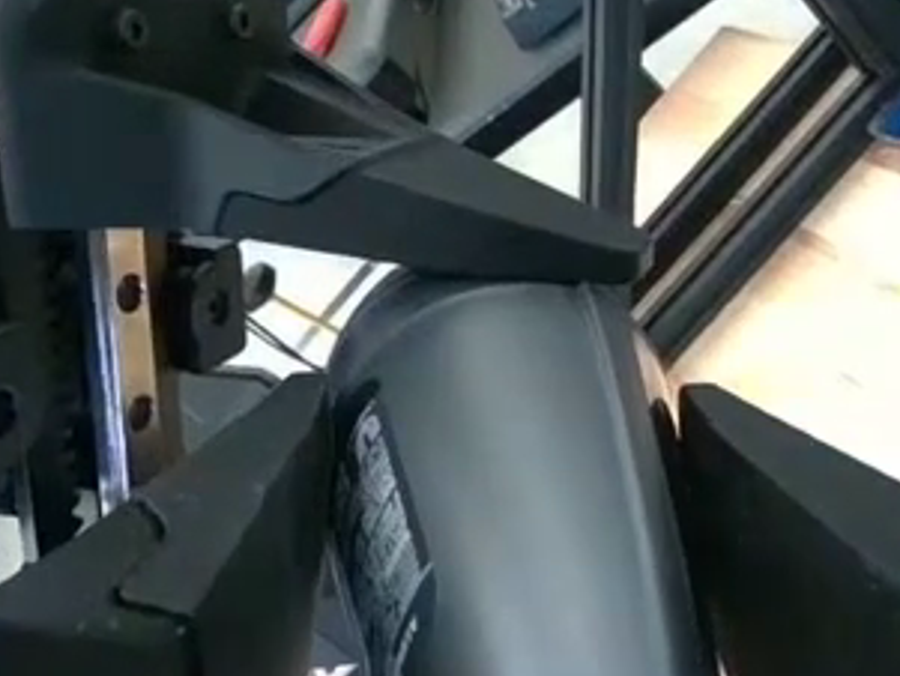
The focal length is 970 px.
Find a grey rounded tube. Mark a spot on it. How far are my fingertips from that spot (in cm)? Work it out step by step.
Where the fingertips would meet: pixel (504, 421), depth ≈ 11.0 cm
Grey rounded tube: pixel (509, 560), depth ≈ 8.1 cm
Forward = object depth − fingertip depth = 8.1 − 11.0 = -2.9 cm
Right of the fingertips ≈ -0.2 cm
Down from the fingertips ≈ 0.7 cm
Distance = √(forward² + right² + down²) = √((-2.9)² + (-0.2)² + 0.7²) = 3.0 cm
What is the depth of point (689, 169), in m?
0.57
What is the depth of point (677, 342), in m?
0.49
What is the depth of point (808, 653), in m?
0.07
